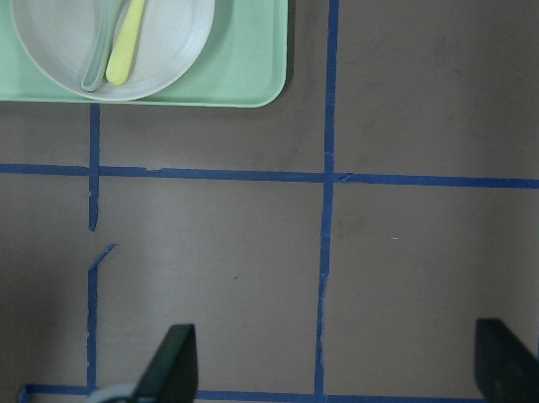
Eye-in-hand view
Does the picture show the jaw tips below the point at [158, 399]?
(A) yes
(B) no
B

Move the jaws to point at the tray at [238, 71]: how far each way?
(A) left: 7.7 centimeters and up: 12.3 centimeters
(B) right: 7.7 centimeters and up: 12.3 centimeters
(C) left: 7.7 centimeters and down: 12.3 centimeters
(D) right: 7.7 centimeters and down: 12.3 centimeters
A

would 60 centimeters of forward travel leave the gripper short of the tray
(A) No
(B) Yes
A

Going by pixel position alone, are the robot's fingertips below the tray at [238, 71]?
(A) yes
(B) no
A

